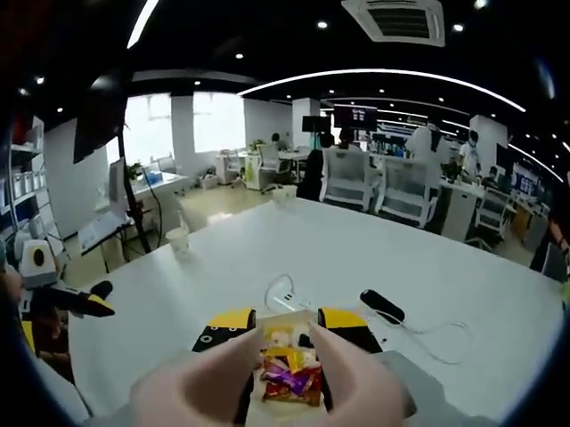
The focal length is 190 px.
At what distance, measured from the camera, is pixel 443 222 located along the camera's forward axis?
5.980 ft

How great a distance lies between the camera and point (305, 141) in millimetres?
5379

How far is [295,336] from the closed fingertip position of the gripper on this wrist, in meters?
0.230

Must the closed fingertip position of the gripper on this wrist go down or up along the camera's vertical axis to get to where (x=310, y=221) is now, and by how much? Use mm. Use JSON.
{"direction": "up", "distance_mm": 51}

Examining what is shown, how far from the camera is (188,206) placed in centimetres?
321.2

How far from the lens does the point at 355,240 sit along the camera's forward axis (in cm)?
61.8

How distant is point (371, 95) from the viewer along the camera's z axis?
4.068 metres

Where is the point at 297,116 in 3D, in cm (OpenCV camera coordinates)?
(34.7, -330.1, 533.1)

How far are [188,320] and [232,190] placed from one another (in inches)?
153.27

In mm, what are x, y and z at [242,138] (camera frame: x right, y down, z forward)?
(-1304, -2440, 5082)

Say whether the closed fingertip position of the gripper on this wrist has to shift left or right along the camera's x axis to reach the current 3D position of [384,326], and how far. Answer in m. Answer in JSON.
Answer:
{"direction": "right", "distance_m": 0.185}

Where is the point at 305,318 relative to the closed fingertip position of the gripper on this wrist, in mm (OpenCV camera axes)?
(24, 128, 193)

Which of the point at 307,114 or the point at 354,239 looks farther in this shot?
the point at 307,114

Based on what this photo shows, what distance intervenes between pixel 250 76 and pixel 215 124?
1.645 metres

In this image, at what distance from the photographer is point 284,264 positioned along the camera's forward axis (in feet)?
1.676

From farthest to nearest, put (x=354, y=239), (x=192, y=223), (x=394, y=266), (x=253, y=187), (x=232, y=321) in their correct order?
(x=253, y=187)
(x=192, y=223)
(x=354, y=239)
(x=394, y=266)
(x=232, y=321)

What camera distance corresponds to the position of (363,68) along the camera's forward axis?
7.776 feet

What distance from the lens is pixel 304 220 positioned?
0.772 m

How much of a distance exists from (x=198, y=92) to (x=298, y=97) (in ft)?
10.139

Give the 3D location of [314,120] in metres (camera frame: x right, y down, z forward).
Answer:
(0.552, -1.993, 3.336)

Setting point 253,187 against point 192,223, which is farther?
point 253,187

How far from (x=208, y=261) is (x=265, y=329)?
0.299 meters

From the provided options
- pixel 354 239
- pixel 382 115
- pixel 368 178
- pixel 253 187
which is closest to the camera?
pixel 354 239

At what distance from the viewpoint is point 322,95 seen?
4881 millimetres

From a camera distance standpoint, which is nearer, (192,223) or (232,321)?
(232,321)

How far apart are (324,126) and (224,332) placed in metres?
3.823

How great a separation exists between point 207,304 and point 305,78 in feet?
17.259
